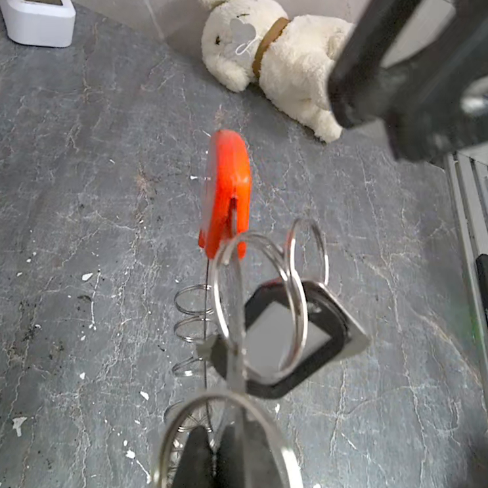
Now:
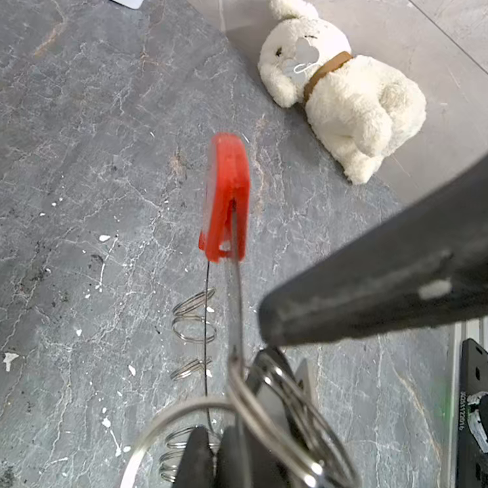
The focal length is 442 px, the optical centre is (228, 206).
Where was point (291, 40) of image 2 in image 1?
[225, 24]
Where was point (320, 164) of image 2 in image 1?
[289, 134]
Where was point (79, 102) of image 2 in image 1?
[31, 154]
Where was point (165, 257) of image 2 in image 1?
[153, 275]
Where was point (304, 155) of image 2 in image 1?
[271, 131]
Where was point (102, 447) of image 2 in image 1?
[132, 479]
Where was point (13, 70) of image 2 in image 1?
out of view
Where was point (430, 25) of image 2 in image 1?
out of view
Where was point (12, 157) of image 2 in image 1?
out of view
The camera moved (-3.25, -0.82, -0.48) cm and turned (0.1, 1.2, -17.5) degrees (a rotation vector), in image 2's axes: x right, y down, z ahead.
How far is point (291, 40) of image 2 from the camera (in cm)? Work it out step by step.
In image 1: (225, 24)
Lens distortion: small, but non-square pixels can throw off triangulation
Estimated depth ≈ 59.3 cm
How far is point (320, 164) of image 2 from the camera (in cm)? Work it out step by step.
In image 1: (289, 134)
Lens distortion: small, but non-square pixels can throw off triangulation
Estimated depth ≈ 59.6 cm
